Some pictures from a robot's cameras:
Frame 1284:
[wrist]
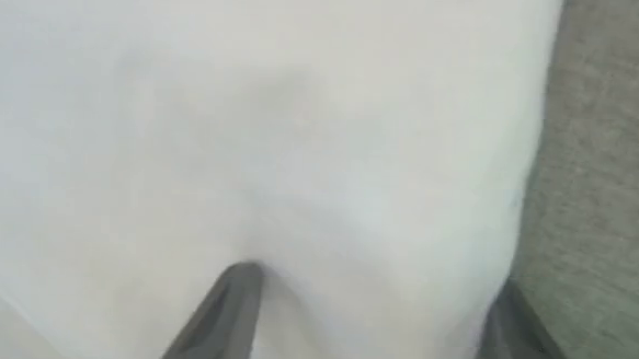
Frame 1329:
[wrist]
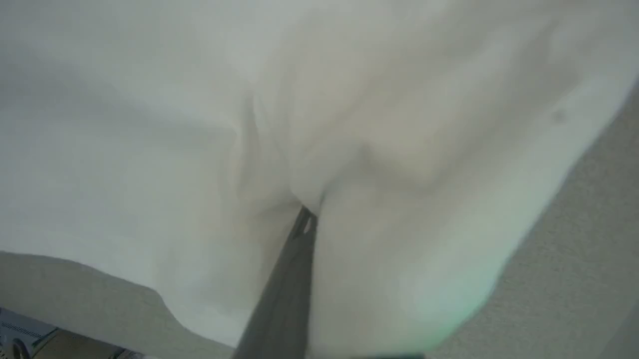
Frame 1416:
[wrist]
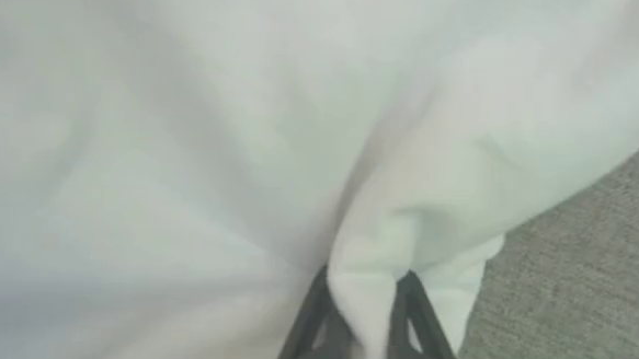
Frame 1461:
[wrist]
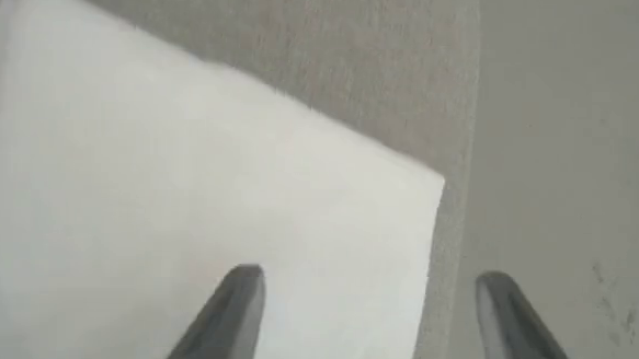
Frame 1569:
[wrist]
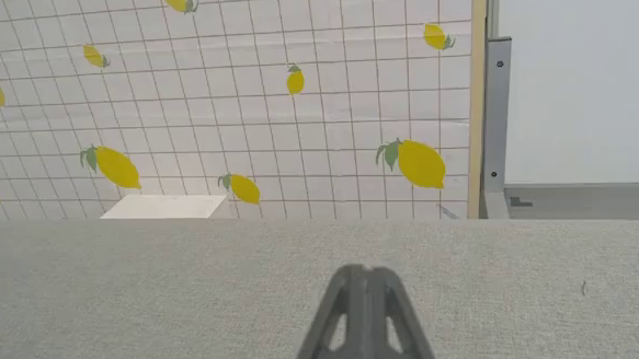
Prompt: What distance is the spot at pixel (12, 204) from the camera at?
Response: That's 1214 millimetres.

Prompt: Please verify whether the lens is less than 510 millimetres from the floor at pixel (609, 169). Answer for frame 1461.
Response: no

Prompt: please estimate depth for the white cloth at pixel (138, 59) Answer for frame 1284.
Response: It's 129 millimetres away.

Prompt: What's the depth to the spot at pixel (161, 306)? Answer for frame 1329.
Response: About 150 millimetres from the camera.

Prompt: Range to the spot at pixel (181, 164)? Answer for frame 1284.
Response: Depth: 124 millimetres.

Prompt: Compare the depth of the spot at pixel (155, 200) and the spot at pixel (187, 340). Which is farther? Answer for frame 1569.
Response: It would be the spot at pixel (155, 200).

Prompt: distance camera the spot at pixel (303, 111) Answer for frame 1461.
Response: 214 millimetres or so.

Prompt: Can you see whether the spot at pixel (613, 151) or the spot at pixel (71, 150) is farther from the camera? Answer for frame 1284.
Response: The farther one is the spot at pixel (71, 150).

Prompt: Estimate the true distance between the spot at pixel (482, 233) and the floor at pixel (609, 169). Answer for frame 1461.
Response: ~365 millimetres

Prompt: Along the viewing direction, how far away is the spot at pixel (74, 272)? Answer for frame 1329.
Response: The camera is 144 millimetres from the spot at pixel (74, 272).

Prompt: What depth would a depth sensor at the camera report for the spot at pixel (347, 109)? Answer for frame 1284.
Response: I'd say 103 millimetres.

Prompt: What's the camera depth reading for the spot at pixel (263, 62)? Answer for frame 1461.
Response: Depth: 207 millimetres.

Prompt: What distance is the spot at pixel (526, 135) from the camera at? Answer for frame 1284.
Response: Around 90 millimetres.

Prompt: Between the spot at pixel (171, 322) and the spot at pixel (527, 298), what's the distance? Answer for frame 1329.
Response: Roughly 230 millimetres.

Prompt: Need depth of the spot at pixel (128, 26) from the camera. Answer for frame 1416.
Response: 109 millimetres, roughly.

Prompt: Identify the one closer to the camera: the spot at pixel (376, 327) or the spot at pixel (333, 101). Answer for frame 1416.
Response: The closer one is the spot at pixel (376, 327).

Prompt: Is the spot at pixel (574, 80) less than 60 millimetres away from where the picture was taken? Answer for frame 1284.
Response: no

